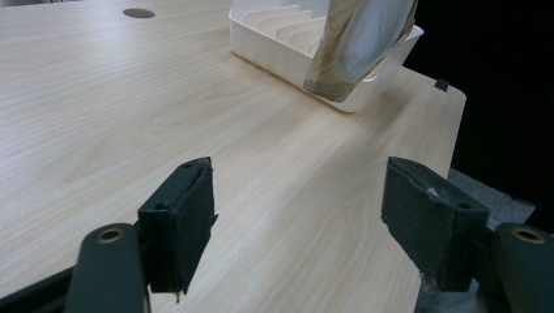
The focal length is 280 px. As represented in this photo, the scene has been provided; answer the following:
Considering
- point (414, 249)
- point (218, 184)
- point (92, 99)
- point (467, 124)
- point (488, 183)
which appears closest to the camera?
point (414, 249)

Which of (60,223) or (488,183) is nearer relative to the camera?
(60,223)

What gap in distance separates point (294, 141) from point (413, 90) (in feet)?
0.87

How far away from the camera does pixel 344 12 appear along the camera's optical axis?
0.17m

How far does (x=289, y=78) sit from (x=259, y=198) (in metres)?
0.20

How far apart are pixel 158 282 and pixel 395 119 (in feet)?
1.16

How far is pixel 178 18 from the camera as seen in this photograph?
18.98 inches

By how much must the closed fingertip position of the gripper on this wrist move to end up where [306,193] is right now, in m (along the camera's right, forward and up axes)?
(0.015, 0.126, -0.025)

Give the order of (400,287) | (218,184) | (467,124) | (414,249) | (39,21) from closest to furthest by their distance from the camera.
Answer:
1. (414,249)
2. (400,287)
3. (218,184)
4. (39,21)
5. (467,124)

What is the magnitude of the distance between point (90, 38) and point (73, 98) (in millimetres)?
148

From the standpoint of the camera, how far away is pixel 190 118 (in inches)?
11.24

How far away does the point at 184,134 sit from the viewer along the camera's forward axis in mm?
265

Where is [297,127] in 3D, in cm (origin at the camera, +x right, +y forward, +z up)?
(2.4, 30.9, 3.1)

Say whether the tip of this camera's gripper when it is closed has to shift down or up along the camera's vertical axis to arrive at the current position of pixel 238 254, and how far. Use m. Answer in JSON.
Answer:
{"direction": "down", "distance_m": 0.059}

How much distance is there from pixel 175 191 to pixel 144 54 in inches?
13.88

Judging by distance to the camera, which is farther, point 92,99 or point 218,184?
point 92,99

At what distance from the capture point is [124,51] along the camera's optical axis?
0.36 meters

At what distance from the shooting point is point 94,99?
0.906ft

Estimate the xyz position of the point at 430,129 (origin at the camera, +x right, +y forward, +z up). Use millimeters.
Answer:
(199, 361, 34)

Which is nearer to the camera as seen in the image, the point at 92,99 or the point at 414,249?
the point at 414,249

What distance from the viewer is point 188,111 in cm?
29.2

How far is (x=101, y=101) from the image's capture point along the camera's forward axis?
0.28 metres

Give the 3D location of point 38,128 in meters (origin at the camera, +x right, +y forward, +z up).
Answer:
(-0.198, 0.234, 0.023)

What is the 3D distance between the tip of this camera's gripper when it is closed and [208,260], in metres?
0.10

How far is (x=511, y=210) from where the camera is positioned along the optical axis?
1210 mm

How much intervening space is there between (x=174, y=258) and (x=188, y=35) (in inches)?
17.21

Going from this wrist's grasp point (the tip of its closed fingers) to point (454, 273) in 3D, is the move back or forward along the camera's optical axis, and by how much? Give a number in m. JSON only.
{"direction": "back", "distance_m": 0.043}
